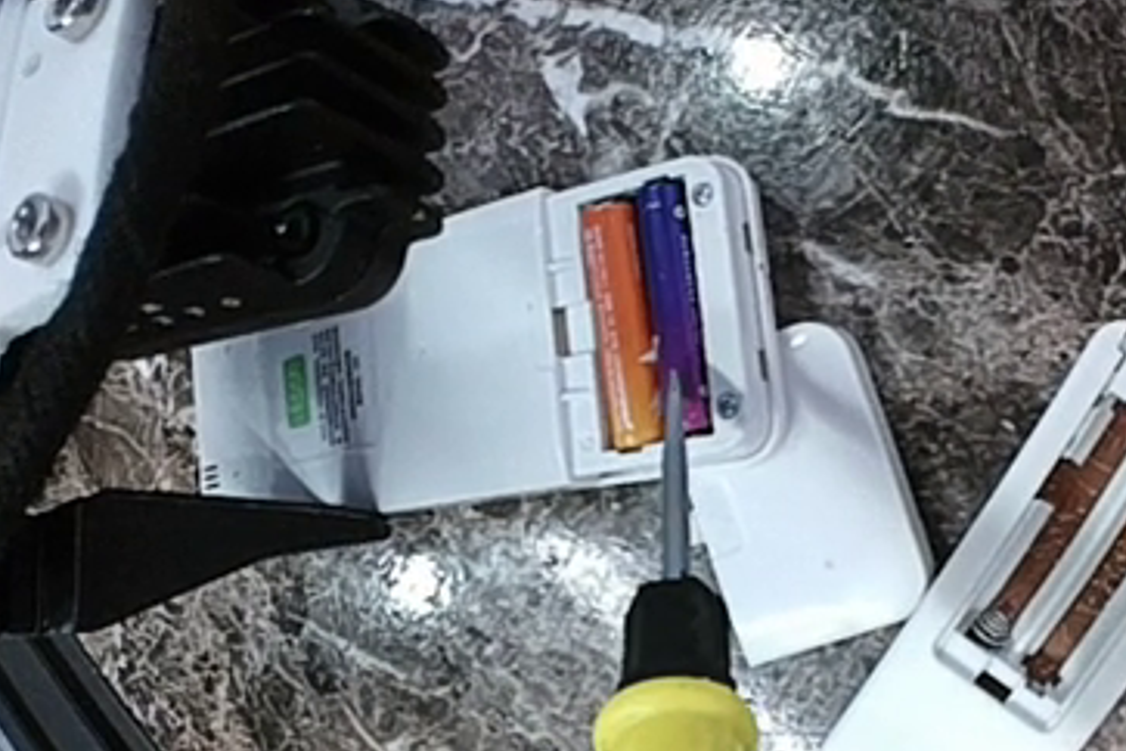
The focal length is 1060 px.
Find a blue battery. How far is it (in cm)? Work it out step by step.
Location: (662, 200)
Endpoints: (658, 182), (692, 434)
Apparent span = sqrt((692 - 658)^2 + (434 - 182)^2) = 254 px
Physical span ≈ 4.4 cm
Depth = focal length * physical span / apparent span = 1060 * 4.4 / 254 = 18.4 cm
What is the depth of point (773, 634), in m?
0.185
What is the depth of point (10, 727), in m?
0.295
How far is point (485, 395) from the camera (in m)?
0.192
